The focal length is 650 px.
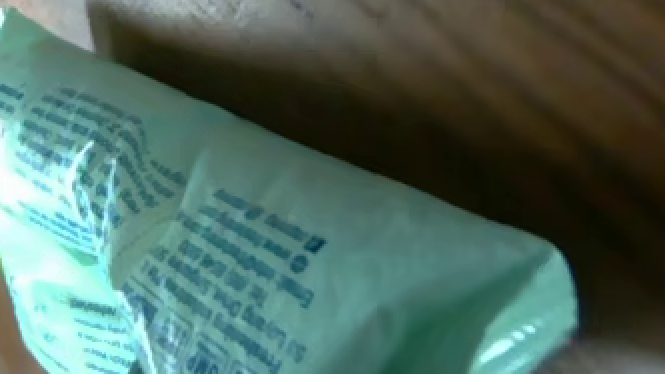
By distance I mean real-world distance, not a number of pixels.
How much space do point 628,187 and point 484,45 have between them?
0.023 metres

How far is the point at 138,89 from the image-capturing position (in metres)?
0.104

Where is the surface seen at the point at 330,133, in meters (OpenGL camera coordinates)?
(-0.001, 0.009, -0.103)

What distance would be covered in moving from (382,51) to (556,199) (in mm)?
30

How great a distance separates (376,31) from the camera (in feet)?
0.297

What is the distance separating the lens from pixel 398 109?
94 millimetres

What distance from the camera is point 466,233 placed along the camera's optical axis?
0.075 metres

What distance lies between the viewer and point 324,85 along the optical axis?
0.329ft

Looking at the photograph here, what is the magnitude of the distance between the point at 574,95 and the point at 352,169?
0.027 m

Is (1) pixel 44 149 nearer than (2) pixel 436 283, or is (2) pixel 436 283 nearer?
(2) pixel 436 283

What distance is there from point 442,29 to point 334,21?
0.017 meters

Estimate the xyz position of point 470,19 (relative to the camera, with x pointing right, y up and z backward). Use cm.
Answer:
(1.7, 2.1, -8.2)

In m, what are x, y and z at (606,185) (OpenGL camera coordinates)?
(0.031, 0.001, -0.080)

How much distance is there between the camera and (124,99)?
0.332 ft

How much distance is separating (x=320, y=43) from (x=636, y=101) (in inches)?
1.70

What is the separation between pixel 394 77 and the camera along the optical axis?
9.2cm

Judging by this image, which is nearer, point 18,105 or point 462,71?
point 462,71

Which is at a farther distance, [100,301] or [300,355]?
[100,301]

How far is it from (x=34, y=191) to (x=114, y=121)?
2.0 cm

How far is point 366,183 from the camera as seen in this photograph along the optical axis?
0.081 metres

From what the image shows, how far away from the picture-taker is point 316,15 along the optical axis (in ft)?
0.315
